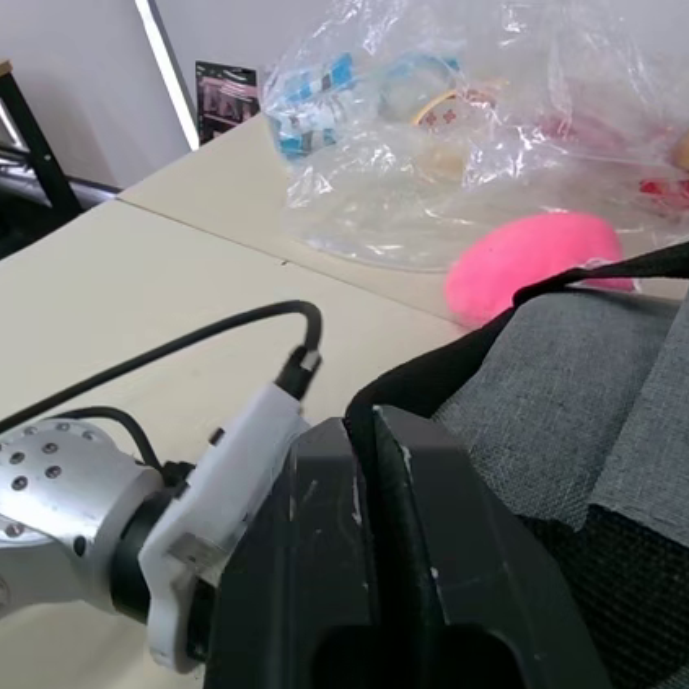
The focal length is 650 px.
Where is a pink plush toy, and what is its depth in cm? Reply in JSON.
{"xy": [525, 251], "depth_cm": 36.4}
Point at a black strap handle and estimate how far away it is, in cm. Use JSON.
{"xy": [675, 261], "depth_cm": 15.6}
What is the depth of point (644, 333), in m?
0.131
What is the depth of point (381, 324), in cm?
41.5
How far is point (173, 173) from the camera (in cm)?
70.8
